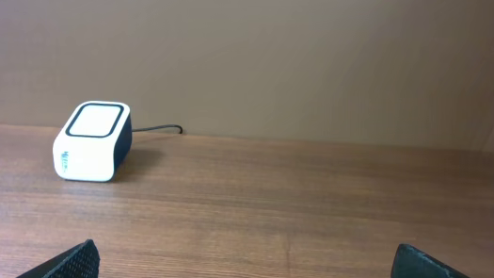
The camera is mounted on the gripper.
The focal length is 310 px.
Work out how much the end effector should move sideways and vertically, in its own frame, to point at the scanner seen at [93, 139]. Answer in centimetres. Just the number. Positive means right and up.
(-22.6, -10.7)
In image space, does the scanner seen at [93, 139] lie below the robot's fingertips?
no
